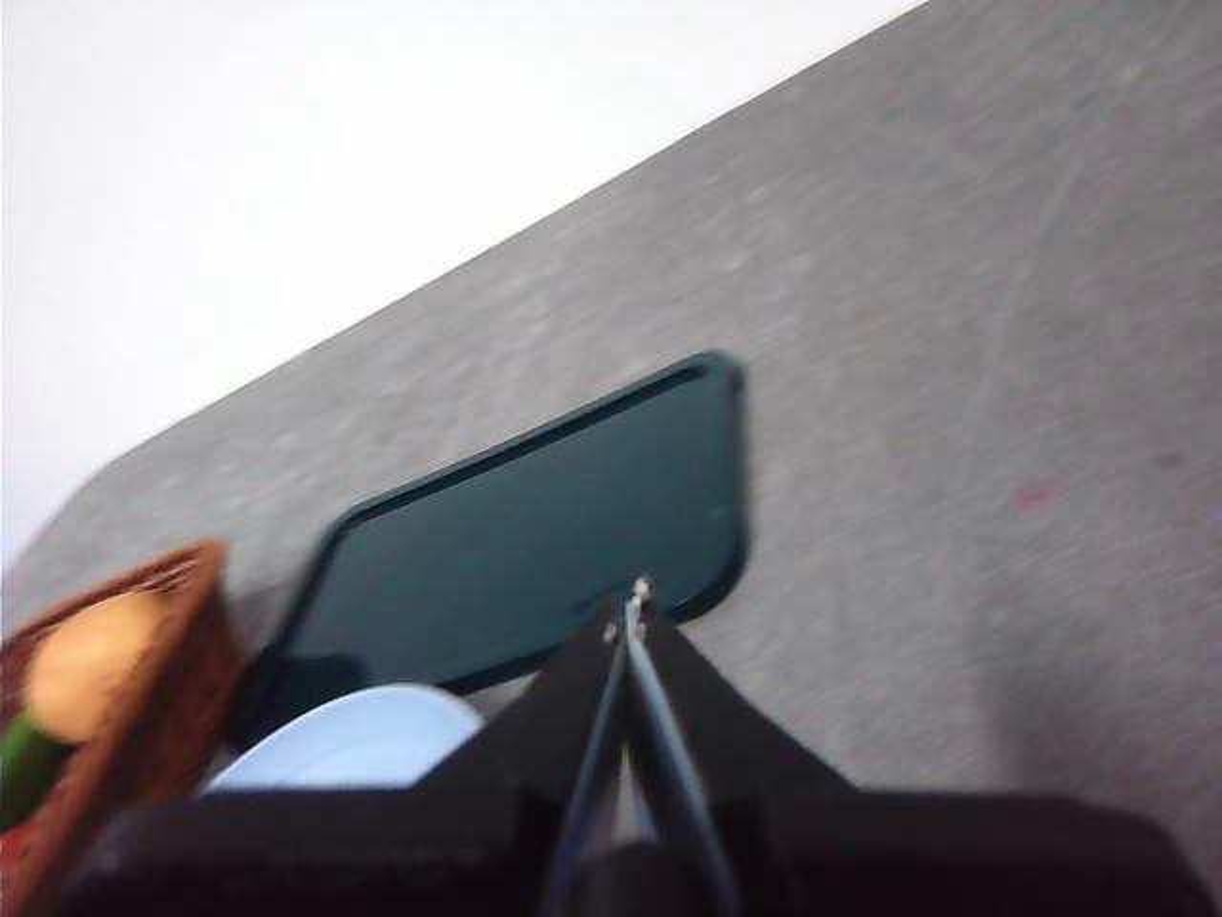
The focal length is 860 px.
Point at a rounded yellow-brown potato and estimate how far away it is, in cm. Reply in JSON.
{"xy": [86, 658], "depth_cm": 40.2}
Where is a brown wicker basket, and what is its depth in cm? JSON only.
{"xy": [149, 749], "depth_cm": 37.1}
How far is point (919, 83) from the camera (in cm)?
53.6
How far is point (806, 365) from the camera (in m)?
0.377
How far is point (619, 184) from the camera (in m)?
0.727
